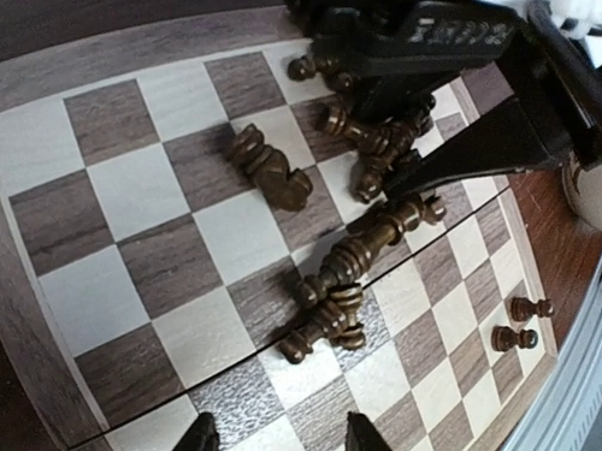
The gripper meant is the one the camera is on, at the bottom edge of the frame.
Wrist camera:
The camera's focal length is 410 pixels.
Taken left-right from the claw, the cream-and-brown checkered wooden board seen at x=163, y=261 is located 1.7 in left.
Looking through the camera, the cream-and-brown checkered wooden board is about 5.5 in away.
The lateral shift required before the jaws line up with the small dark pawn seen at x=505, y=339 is 5.1 in right.
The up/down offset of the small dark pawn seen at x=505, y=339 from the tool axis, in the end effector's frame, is 2.4 in down.
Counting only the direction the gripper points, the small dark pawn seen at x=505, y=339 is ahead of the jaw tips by 3.8 in.
